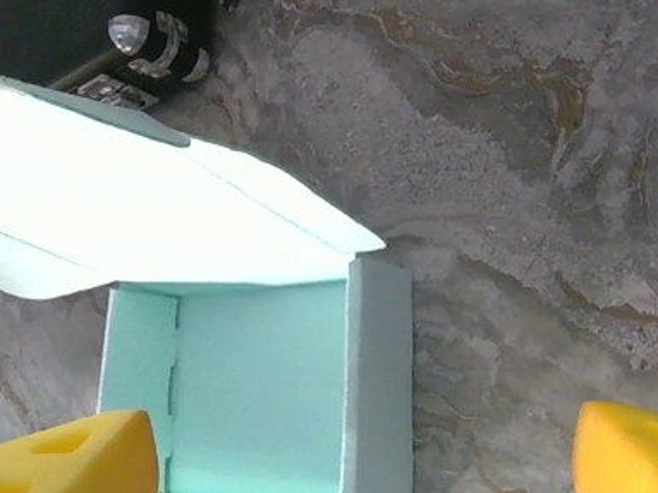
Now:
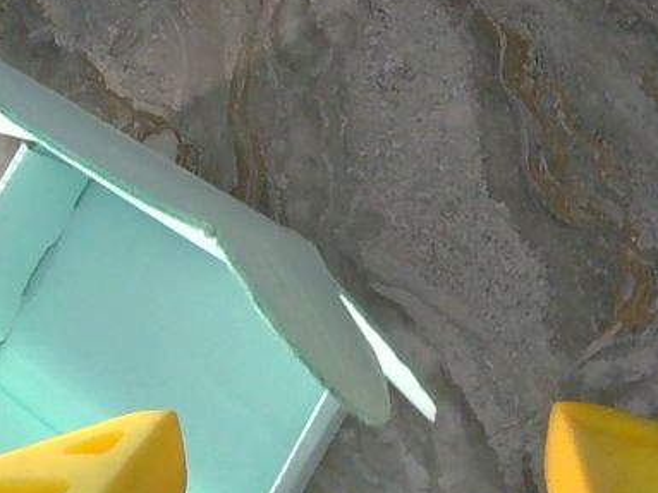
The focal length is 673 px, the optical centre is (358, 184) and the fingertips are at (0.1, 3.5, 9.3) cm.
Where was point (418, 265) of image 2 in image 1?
[404, 198]
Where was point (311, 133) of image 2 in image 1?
[295, 168]
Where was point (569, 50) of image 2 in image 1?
out of view
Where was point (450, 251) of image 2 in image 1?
[420, 172]
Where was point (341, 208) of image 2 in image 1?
[337, 202]
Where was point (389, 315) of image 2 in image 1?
[404, 247]
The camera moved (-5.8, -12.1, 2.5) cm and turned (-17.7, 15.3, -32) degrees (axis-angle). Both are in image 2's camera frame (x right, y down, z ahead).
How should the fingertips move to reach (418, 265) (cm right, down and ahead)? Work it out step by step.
Same point in image 1: (404, 198)
Lens distortion: small
Corrected for the turn = (404, 198) rotated by (17.7, -15.3, 32) degrees = (273, -34)
Disparity in y = -34 - 265 = -299 px
Pixels from centre = -34 - 184 = -218 px
Depth = (focal length × move down - pixels from centre × move ahead) / disparity = (673 × (-12.1) - (-218) × 2.5) / (-299) = (-8143.3 - (-545)) / (-299) = -7598.3 / (-299) = 25.4 cm
Right of the camera = (x - centre x) × depth / focal length = (418 - 358) × 25.4 / 673 = 2.3 cm
Down from the camera = (y - centre y) × depth / focal length = (265 - 184) × 25.4 / 673 = 3.1 cm
Offset = (right, down, depth) - fingertips = (2.3, 3.1, 25.4) - (0.1, 3.5, 9.3) = (2.2, -0.4, 16.1) cm
Would closing now pinch that exact spot? no
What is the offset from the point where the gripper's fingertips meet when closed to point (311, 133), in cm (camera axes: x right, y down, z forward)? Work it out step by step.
Same point in image 1: (295, 168)
Lens distortion: small
Corrected for the turn = (295, 168) rotated by (17.7, -15.3, 32) degrees = (186, -136)
Disparity in y = -136 - 133 = -269 px
Pixels from centre = -136 - 184 = -320 px
Depth = (focal length × move down - pixels from centre × move ahead) / disparity = (673 × (-12.1) - (-320) × 2.5) / (-269) = (-8143.3 - (-800)) / (-269) = -7343.3 / (-269) = 27.3 cm
Right of the camera = (x - centre x) × depth / focal length = (311 - 358) × 27.3 / 673 = -1.9 cm
Down from the camera = (y - centre y) × depth / focal length = (133 - 184) × 27.3 / 673 = -2.1 cm
Offset = (right, down, depth) - fingertips = (-1.9, -2.1, 27.3) - (0.1, 3.5, 9.3) = (-2.0, -5.6, 18.0) cm
Would closing now pinch that exact spot? no
